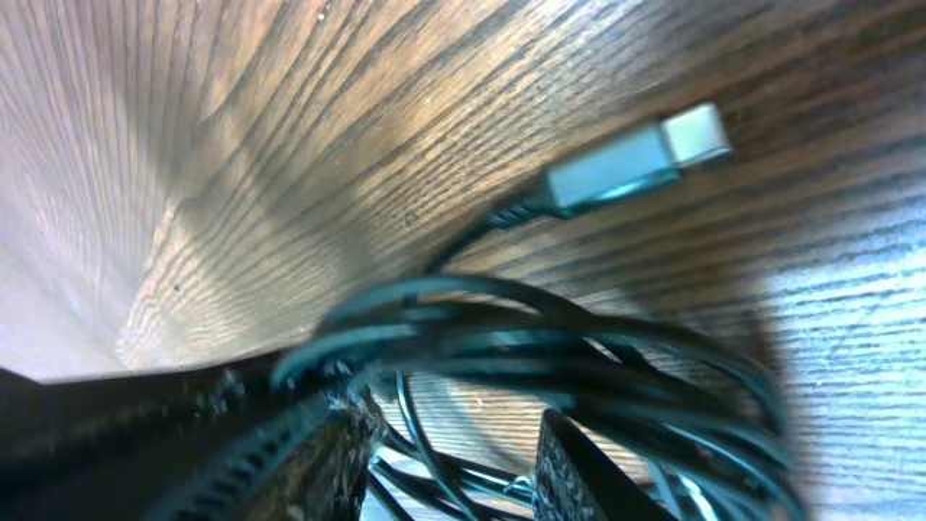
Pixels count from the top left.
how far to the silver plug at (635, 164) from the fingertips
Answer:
6.1 centimeters
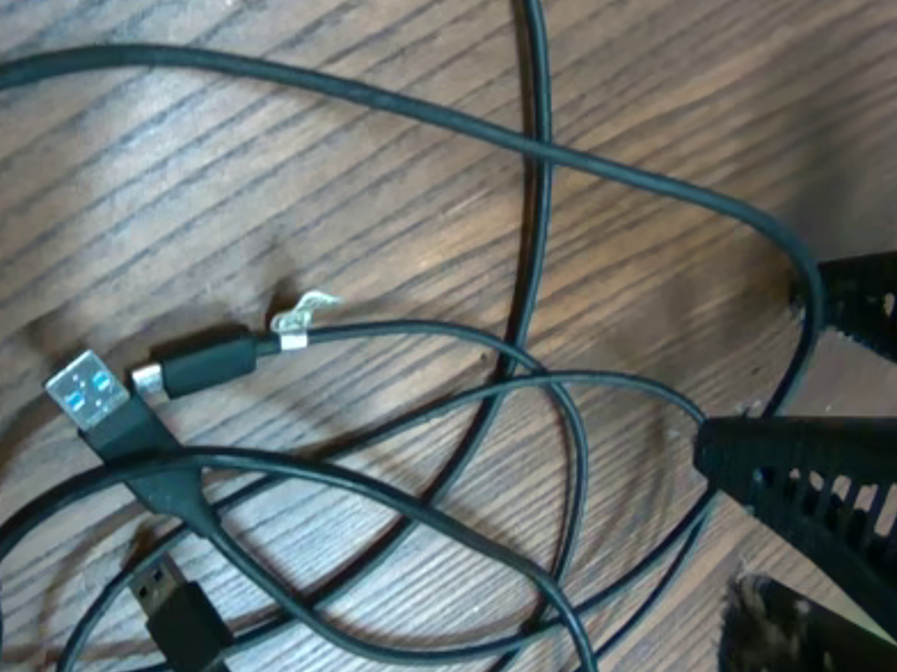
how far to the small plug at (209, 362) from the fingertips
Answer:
8.0 centimeters
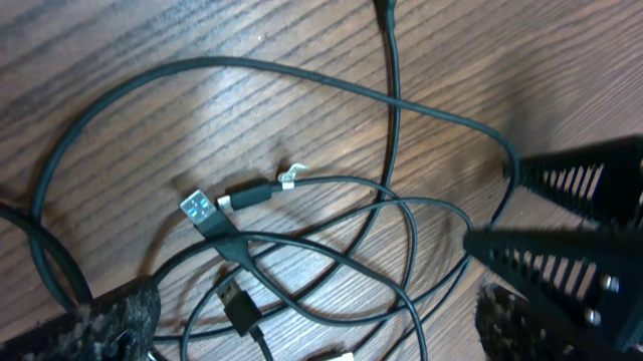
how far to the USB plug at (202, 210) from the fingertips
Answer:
8.1 centimeters
